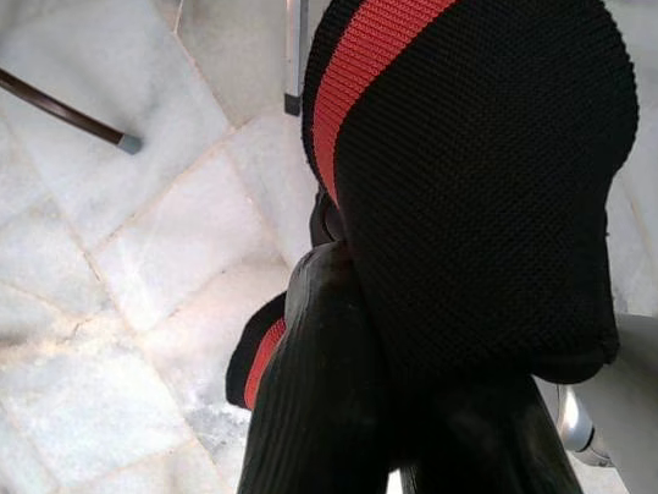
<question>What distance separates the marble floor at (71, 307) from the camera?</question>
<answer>approximately 731 millimeters</answer>
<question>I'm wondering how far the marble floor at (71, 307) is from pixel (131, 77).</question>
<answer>approximately 343 millimeters</answer>
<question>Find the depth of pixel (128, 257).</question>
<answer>approximately 711 millimeters</answer>
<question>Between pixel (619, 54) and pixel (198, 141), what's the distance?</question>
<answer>approximately 677 millimeters</answer>
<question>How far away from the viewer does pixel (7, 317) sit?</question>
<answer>approximately 749 millimeters</answer>
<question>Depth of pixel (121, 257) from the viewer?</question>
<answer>approximately 712 millimeters</answer>
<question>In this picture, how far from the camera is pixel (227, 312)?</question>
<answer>approximately 686 millimeters</answer>
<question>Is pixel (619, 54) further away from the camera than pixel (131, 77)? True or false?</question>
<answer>false</answer>
